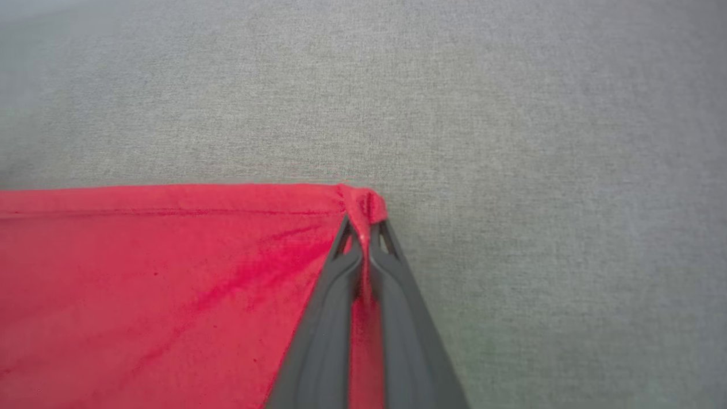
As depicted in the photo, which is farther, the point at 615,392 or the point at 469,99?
the point at 469,99

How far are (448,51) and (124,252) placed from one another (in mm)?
244

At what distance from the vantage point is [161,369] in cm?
14.5

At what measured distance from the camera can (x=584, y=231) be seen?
0.145m

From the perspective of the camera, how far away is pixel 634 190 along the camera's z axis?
14.9 centimetres

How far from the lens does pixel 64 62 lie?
24.2 cm

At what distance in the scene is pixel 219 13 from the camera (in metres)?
0.237

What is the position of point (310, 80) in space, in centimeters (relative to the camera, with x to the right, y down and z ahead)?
(-3.7, -8.5, 19.2)

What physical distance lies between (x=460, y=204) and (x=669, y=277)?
111mm

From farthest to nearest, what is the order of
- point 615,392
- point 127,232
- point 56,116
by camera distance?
1. point 56,116
2. point 127,232
3. point 615,392

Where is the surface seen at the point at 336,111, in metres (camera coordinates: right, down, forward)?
(-0.018, -0.061, 0.181)

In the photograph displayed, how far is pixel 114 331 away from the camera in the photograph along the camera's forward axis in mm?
155

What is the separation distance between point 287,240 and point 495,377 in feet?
0.404

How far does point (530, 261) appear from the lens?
143mm

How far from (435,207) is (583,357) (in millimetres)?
100

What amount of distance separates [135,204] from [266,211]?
0.288 feet

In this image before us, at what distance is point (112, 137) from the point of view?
0.648 ft

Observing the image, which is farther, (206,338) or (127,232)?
(127,232)

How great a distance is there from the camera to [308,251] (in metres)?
0.150

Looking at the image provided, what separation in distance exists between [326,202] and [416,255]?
0.183 feet

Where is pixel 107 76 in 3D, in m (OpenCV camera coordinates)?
(-0.213, -0.107, 0.223)

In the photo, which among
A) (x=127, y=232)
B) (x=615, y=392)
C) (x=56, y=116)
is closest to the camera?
(x=615, y=392)

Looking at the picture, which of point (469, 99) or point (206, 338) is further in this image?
point (469, 99)
